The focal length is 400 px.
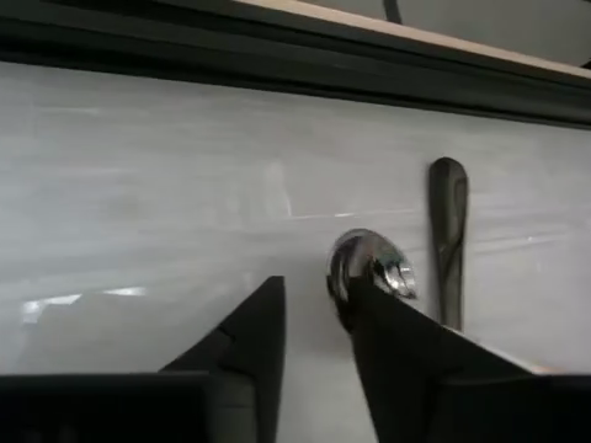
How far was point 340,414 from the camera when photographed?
0.119 m

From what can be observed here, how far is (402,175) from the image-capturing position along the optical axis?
0.510ft

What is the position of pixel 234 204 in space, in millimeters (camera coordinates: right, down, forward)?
(-19, -5, 122)

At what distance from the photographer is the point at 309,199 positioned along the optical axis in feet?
0.441

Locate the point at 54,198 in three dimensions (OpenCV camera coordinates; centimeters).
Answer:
(-6.2, -0.6, 10.0)

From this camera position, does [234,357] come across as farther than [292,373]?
No

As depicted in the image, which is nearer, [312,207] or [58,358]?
[58,358]

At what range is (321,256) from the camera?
0.430 ft

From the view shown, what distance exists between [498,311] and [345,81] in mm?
107

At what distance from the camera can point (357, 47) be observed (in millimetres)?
149

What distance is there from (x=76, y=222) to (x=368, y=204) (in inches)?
3.70

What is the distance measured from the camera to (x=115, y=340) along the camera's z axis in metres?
0.098

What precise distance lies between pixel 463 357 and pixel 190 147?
0.305 ft

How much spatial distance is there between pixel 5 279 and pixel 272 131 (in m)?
0.087

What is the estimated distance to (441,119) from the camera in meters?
0.174

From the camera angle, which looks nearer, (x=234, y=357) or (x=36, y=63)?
(x=234, y=357)

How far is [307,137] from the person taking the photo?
14.1 cm

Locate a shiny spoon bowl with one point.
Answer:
[371, 266]

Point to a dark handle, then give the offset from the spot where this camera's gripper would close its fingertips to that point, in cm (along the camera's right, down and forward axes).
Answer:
(448, 234), offset (5.3, -1.5, 4.5)
